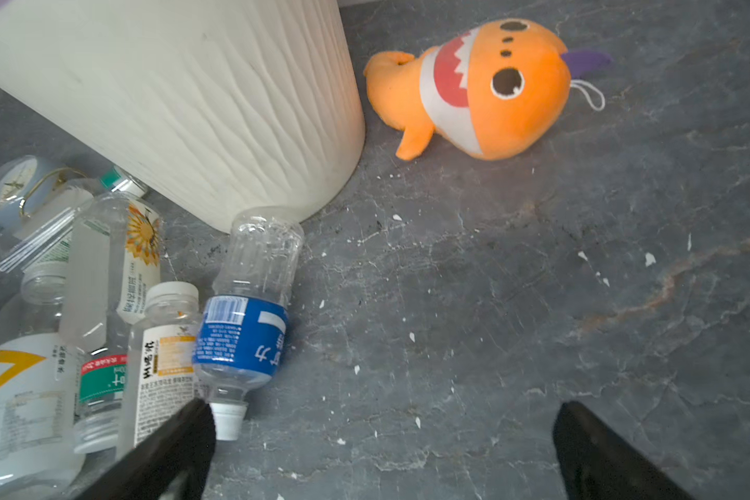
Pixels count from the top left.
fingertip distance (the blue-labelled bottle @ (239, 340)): 18.7 cm
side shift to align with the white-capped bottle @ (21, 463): left 24.9 cm
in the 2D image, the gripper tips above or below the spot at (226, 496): above
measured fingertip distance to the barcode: 20.0 cm
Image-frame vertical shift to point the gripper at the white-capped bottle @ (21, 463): down
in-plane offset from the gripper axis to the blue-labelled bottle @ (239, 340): left 10.1 cm, down 9.8 cm
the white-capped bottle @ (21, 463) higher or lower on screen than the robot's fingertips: lower
